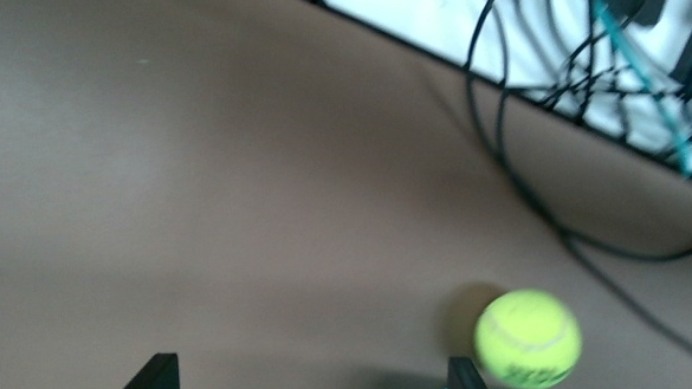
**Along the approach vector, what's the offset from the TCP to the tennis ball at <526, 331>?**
~13.2 centimeters.

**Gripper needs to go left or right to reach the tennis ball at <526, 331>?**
Right.

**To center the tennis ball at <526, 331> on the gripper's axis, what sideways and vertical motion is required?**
Right 13.1 centimeters and down 4.3 centimeters.

